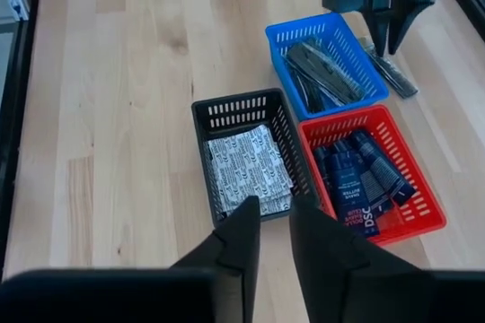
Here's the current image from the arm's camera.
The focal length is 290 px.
Seen in this image, does the gripper lie left or right of the blue basket at (324, 26)? Answer in JSON.
Answer:
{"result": "left"}
Out of reach or not: with a 60 cm straight-line reach from the fingertips, is the red basket at (414, 219) out of reach? Answer in JSON.
Answer:
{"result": false}
Does the straight-line distance between the gripper's fingertips and the black basket at (230, 115) exceed 20 cm? Answer in JSON.
Answer:
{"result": true}
Does moving the gripper forward 80 cm result in the fingertips passing the blue basket at (324, 26)? Answer in JSON.
Answer:
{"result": true}
